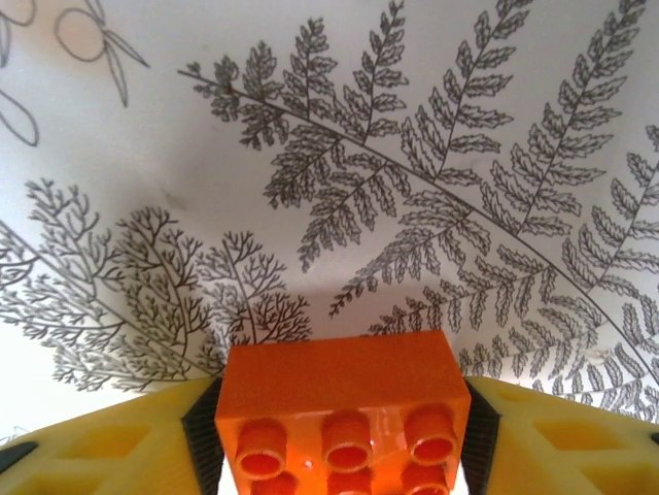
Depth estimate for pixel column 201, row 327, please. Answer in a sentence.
The image puts pixel column 201, row 327 at a depth of 0.086 metres.
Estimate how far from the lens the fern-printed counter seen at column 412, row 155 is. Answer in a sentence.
The distance between the camera and the fern-printed counter seen at column 412, row 155 comes out to 0.069 metres.
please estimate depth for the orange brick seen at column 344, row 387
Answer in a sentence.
The orange brick seen at column 344, row 387 lies at roughly 0.077 metres from the camera.
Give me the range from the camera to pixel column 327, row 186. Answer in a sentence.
In camera coordinates, pixel column 327, row 186 has a depth of 0.071 metres.
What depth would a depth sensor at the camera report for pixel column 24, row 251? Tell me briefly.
Pixel column 24, row 251 is at a depth of 0.074 metres.
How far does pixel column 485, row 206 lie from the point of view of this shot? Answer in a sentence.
In this image, the depth of pixel column 485, row 206 is roughly 0.075 metres.
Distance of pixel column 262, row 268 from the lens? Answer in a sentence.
In camera coordinates, pixel column 262, row 268 has a depth of 0.079 metres.
